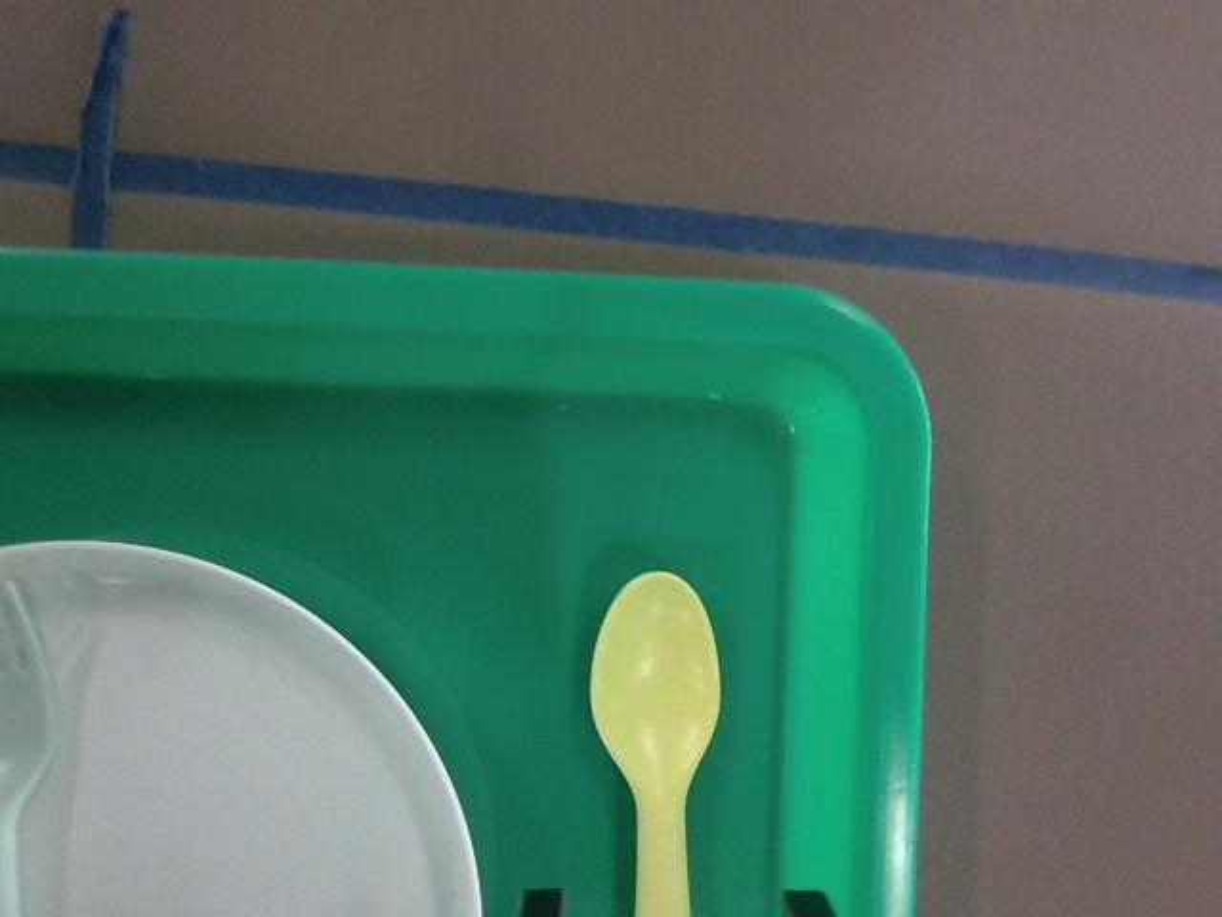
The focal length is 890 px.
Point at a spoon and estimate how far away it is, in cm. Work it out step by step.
Location: (655, 679)
Edges: (604, 744), (707, 744)
Span in pixels = 707 - 604 = 103 px
Physical span ≈ 2.7 cm
Depth = focal length × physical span / span in pixels = 890 × 2.7 / 103 = 23.3 cm
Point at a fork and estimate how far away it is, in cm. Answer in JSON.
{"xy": [27, 711], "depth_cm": 21.5}
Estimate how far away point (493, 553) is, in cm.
23.3
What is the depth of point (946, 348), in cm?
24.3
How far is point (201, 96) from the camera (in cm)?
22.8
